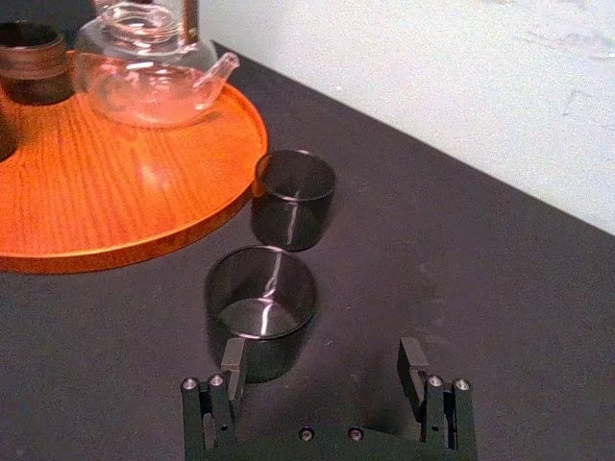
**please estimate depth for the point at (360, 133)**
46.7cm.

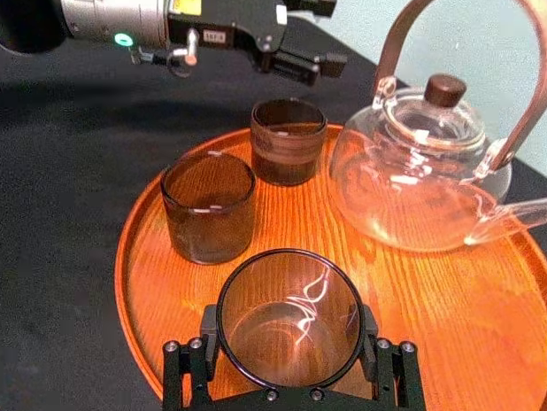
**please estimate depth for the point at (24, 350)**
21.3cm.

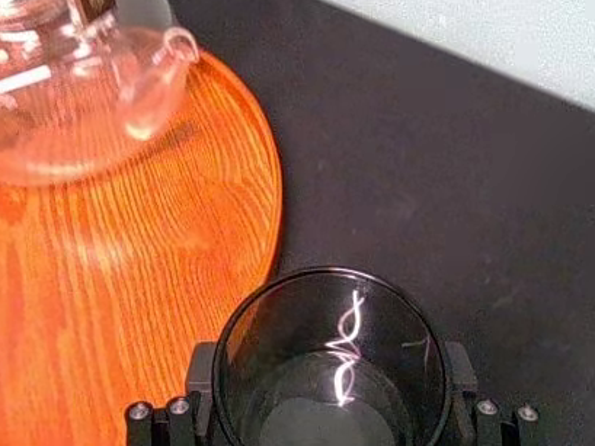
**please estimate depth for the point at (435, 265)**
26.6cm.

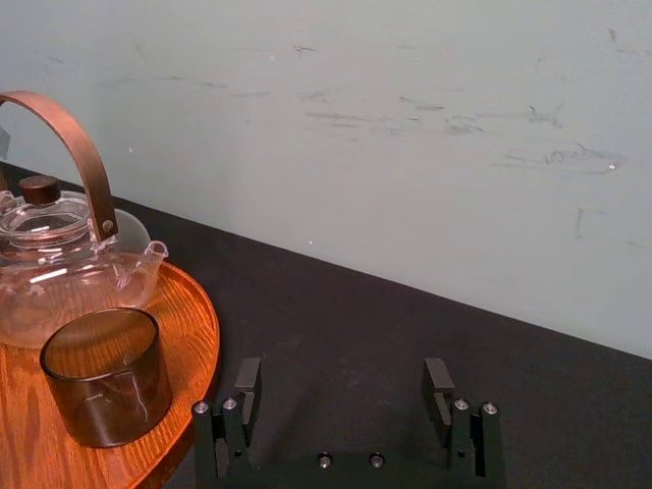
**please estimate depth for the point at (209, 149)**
48.6cm.

